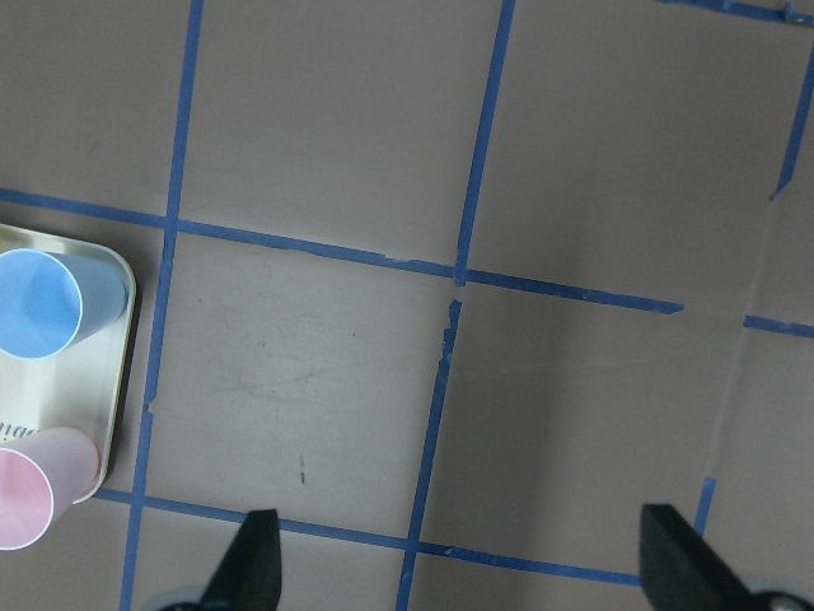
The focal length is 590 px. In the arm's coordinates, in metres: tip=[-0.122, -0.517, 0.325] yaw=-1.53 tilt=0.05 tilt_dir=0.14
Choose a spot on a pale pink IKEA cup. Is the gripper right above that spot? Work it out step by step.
Pale pink IKEA cup: at (48, 467)
Spot straight below the gripper: (430, 350)
Gap right in the image ≈ -0.287 m
Gap up in the image ≈ -0.073 m
Image right, in the arm's axes = (cos(yaw), sin(yaw)) = (cos(-1.53), sin(-1.53)) = (0.041, -0.999)
Image up, in the arm's axes = (-sin(yaw), cos(yaw)) = (0.999, 0.041)
Move = gap right * image right + gap up * image up = -0.287 * (0.041, -0.999) + (-0.073) * (0.999, 0.041) = (-0.085, 0.284) m
Goal = tip + move = (-0.122, -0.517) + (-0.085, 0.284) = (-0.207, -0.233) m
Length of the move = sqrt((-0.085)^2 + 0.284^2) = 0.296 m
Lined up (within 0.02 m)? 0.296 >= 0.02, so no
